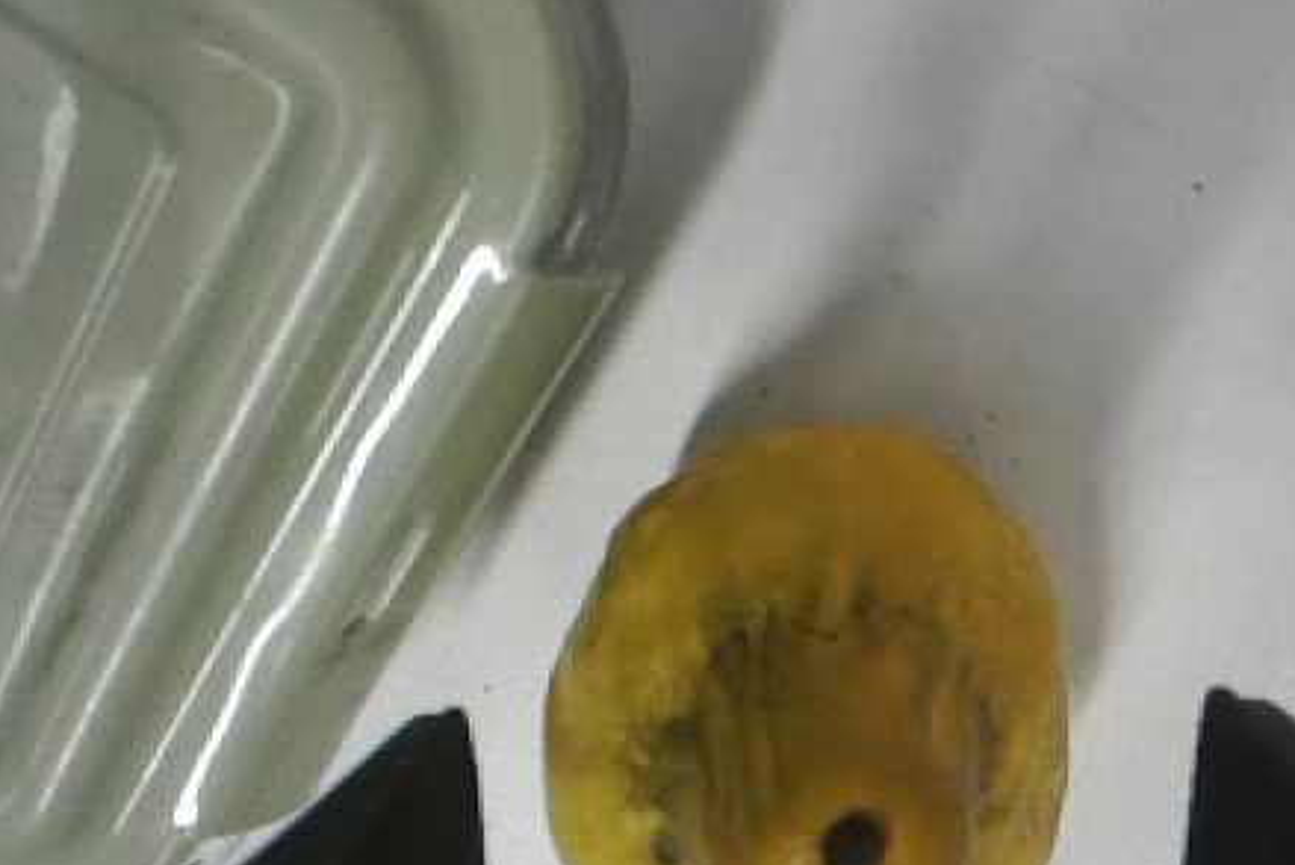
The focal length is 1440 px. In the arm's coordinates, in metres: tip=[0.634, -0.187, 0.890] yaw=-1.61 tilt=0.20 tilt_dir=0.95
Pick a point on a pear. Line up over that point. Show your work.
Pear: at (812, 701)
Going straight down, the gripper lands at: (846, 748)
Gap right in the picture: about -0.005 m
Gap up in the picture: about 0.001 m
Picture right, in the arm's axes = (cos(yaw), sin(yaw)) = (cos(-1.61), sin(-1.61)) = (-0.039, -0.999)
Picture up, in the arm's axes = (-sin(yaw), cos(yaw)) = (0.999, -0.039)
Move = gap right * picture right + gap up * picture up = -0.005 * (-0.039, -0.999) + 0.001 * (0.999, -0.039) = (0.001, 0.005) m
Goal = tip + move = (0.634, -0.187) + (0.001, 0.005) = (0.635, -0.182) m
Distance to move = sqrt(0.001^2 + 0.005^2) = 0.005 m
Lined up already (within 0.02 m)? 0.005 < 0.02, so yes
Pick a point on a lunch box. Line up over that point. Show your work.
Lunch box: at (163, 287)
Going straight down, the gripper lands at: (846, 748)
Gap right in the picture: about -0.076 m
Gap up in the picture: about 0.035 m
Picture right, in the arm's axes = (cos(yaw), sin(yaw)) = (cos(-1.61), sin(-1.61)) = (-0.039, -0.999)
Picture up, in the arm's axes = (-sin(yaw), cos(yaw)) = (0.999, -0.039)
Move = gap right * picture right + gap up * picture up = -0.076 * (-0.039, -0.999) + 0.035 * (0.999, -0.039) = (0.038, 0.075) m
Goal = tip + move = (0.634, -0.187) + (0.038, 0.075) = (0.672, -0.112) m
Distance to move = sqrt(0.038^2 + 0.075^2) = 0.084 m
Lined up already (within 0.02 m)? 0.084 >= 0.02, so no
